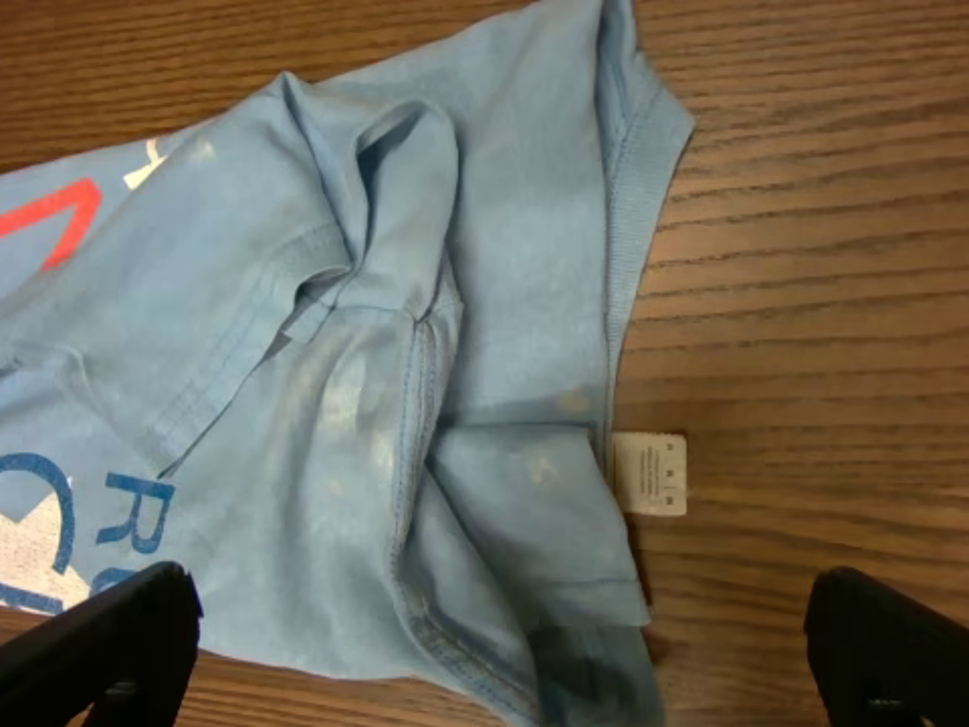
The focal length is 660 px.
Determine the vector, in inches, from the camera's origin to the white tag, with components along x right, y up, z backward.
=> [1.9, -1.2, -8.4]
